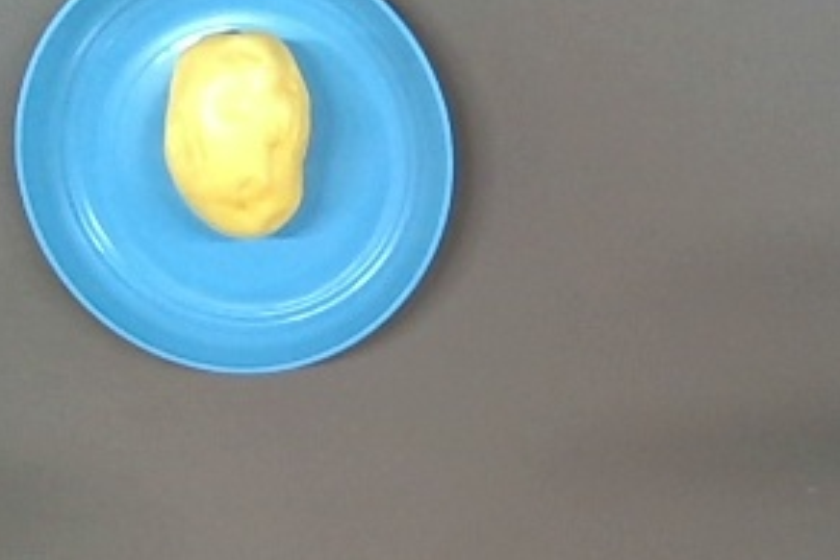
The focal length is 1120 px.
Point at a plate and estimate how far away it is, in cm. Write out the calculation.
Pixel: (217, 301)
Edges: (18, 152), (451, 152)
Size in the image = 451 - 18 = 433 px
Physical size ~ 19.9 cm
Depth = focal length * physical size / size in the image = 1120 * 19.9 / 433 = 51.5 cm
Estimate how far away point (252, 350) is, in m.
0.539
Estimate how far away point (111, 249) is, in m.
0.533
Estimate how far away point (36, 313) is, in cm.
55.1
